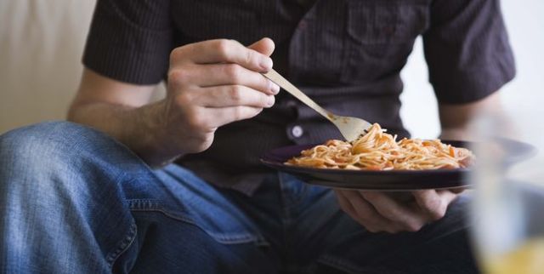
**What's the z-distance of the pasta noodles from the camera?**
931 mm

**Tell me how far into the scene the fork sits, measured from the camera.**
1022 mm

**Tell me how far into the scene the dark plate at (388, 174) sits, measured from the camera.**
806 mm

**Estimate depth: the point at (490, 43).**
1226 mm

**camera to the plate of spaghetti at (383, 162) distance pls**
908 mm

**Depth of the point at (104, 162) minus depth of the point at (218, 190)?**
-224 mm

